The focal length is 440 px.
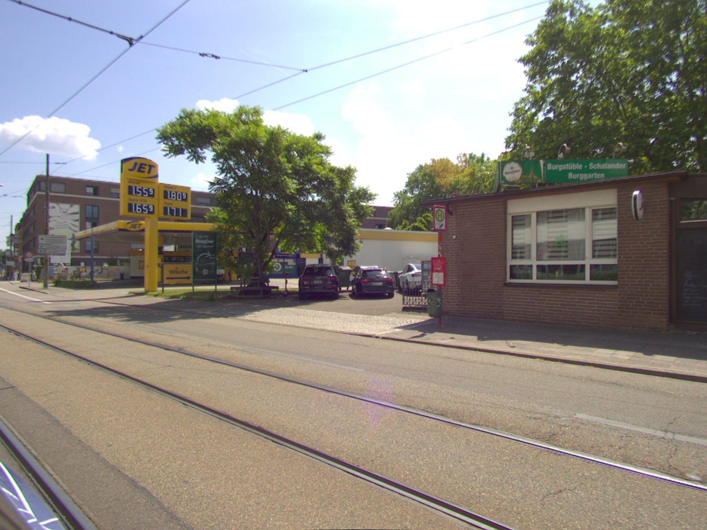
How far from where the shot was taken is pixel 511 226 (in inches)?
474

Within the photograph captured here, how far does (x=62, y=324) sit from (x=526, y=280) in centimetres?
1262

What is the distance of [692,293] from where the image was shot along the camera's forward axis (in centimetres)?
937

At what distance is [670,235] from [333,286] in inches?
523

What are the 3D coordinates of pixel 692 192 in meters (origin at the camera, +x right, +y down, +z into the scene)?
(7.31, -1.51, 9.35)

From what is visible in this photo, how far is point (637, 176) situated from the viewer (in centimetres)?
946

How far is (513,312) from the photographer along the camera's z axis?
1168 centimetres

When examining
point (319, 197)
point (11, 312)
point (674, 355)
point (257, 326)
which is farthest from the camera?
point (319, 197)

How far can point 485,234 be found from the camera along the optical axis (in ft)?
40.3

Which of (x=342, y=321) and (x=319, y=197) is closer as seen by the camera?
(x=342, y=321)

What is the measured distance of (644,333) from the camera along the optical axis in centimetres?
927

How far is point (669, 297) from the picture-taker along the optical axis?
9410 millimetres

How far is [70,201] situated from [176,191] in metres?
64.0

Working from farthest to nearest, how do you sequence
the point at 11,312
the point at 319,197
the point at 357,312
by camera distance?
the point at 319,197
the point at 11,312
the point at 357,312

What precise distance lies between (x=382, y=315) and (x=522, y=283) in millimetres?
4284

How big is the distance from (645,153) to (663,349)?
1843cm

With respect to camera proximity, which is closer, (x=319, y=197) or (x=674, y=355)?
(x=674, y=355)

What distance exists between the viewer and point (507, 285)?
38.7 ft

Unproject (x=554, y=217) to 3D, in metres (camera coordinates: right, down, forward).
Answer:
(5.31, -1.21, 11.52)

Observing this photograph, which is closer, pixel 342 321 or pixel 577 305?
pixel 577 305

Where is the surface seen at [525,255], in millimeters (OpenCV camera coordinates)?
(4716, -265, 12025)

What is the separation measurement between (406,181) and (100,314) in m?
59.4

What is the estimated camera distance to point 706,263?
9215 millimetres
